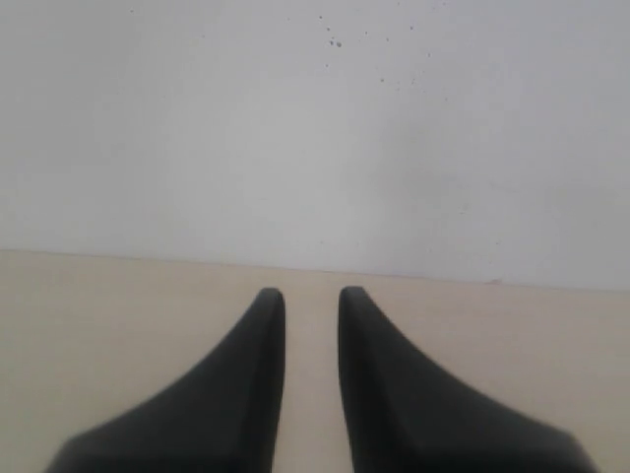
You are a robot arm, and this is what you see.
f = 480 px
- closest to lens, the spot at pixel column 32, row 333 or the spot at pixel column 322, row 215: the spot at pixel column 32, row 333
- the spot at pixel column 258, row 367 observed depth: 8 centimeters
- the spot at pixel column 258, row 367 distance from the spot at pixel column 104, row 420: 38 centimeters
- the spot at pixel column 104, row 420 depth: 40 centimeters
